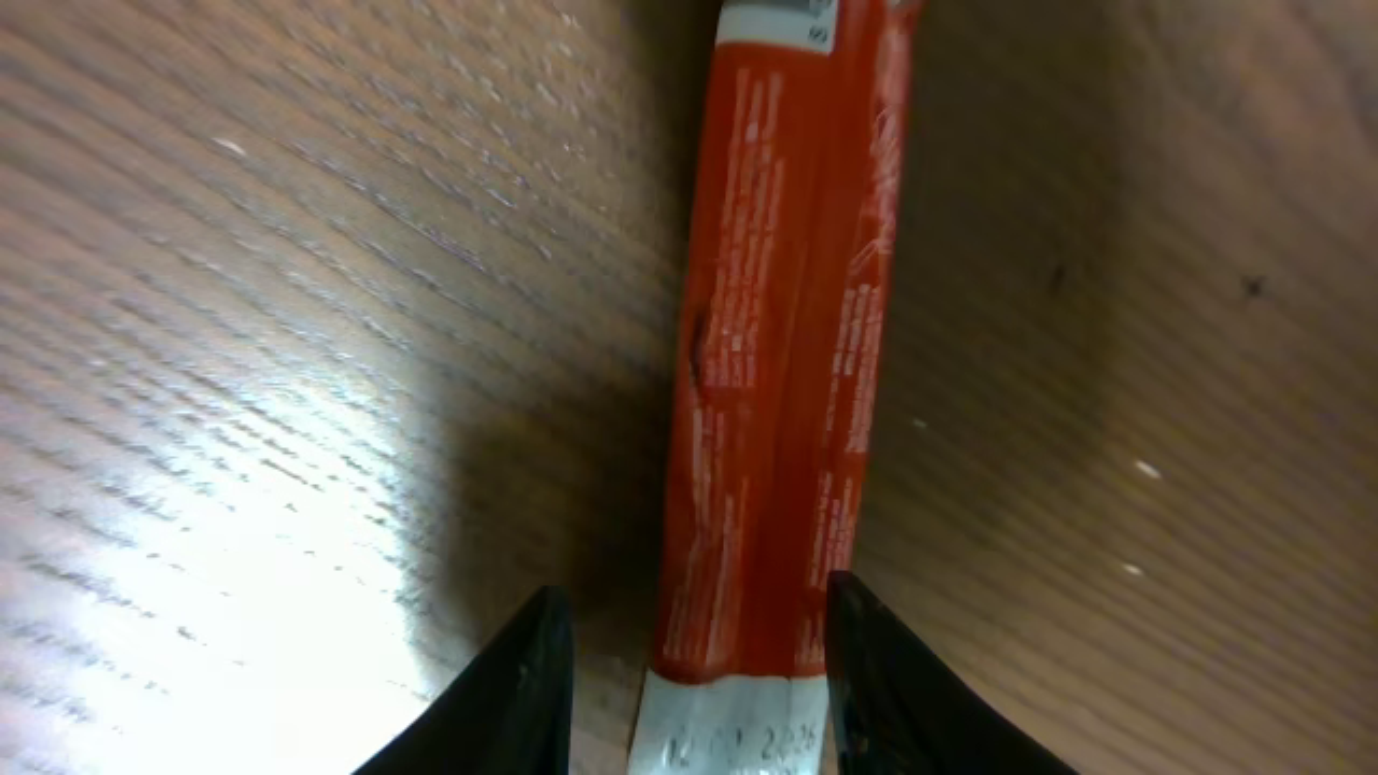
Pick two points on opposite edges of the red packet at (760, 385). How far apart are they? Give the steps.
Real span ≈ 2.7 cm
Edges: (676, 376), (873, 399)
Span in pixels = sqrt((873 - 676)^2 + (399 - 376)^2) = 198 px
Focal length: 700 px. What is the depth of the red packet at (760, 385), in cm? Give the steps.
Depth = focal length * real span / span in pixels = 700 * 2.7 / 198 = 9.5 cm
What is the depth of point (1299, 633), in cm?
13.0
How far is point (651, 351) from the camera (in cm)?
9.8
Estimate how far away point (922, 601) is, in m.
0.113
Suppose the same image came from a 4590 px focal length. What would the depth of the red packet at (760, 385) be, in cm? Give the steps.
Depth = focal length * real span / span in pixels = 4590 * 2.7 / 198 = 62.6 cm
